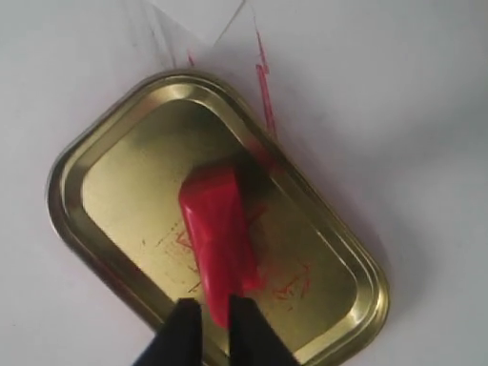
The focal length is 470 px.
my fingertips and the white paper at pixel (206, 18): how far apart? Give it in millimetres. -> 106
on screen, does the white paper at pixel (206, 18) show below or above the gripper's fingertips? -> above
